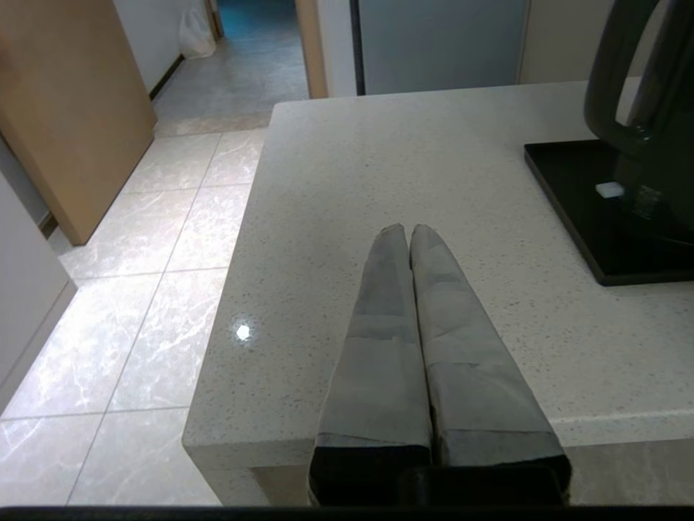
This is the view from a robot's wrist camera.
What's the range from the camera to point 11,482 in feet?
The depth is 4.2 ft.
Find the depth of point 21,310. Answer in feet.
Its depth is about 5.1 ft.
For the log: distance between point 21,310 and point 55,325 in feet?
approx 0.5 ft
